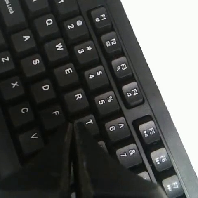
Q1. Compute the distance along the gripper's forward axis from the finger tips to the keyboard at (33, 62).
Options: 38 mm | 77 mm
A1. 38 mm

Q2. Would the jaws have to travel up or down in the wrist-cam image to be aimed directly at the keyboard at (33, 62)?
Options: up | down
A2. up

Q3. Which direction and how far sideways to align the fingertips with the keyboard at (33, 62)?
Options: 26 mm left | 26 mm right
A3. 26 mm left

